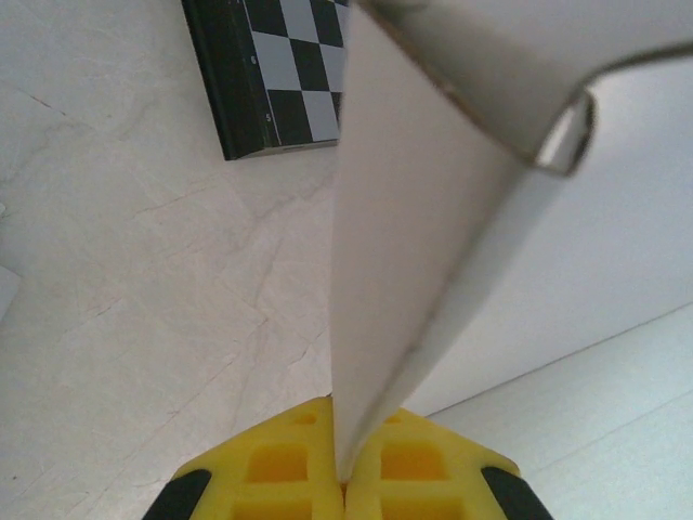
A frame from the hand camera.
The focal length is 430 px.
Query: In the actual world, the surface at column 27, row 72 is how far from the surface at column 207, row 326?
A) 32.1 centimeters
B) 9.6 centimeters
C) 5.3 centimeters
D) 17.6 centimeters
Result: D
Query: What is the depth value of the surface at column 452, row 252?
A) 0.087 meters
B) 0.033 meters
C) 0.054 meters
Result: B
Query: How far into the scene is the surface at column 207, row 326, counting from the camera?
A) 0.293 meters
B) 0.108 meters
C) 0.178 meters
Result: A
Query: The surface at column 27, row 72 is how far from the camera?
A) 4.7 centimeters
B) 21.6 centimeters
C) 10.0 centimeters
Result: B
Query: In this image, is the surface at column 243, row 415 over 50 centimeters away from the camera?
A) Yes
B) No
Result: B
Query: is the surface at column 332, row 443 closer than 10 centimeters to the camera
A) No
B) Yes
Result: B
